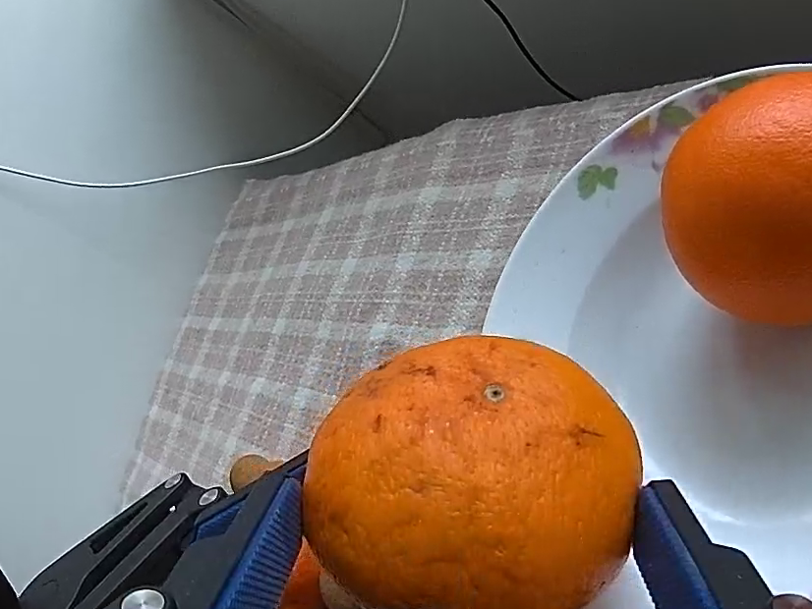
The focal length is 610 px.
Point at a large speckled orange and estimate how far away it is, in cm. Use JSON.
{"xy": [475, 474], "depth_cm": 10.3}
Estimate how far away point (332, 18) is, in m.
0.45
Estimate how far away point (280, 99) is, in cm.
52.8
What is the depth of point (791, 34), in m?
0.29
